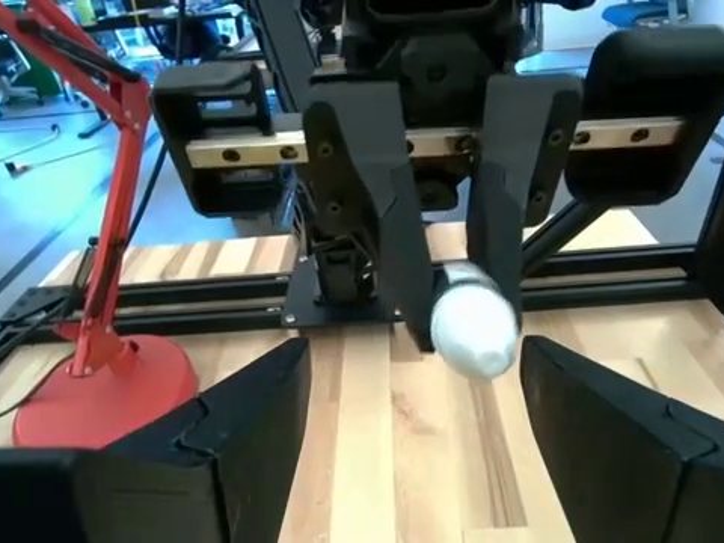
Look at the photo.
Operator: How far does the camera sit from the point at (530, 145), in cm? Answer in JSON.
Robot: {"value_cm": 13.9}
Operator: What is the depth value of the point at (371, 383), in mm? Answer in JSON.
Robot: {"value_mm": 428}
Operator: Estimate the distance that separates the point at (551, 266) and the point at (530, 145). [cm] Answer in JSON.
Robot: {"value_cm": 39.7}
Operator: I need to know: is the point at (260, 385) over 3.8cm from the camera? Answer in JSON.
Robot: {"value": true}
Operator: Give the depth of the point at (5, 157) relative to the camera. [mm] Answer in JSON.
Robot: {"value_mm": 3661}
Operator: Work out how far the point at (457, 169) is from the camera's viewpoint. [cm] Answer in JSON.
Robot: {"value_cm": 18.5}
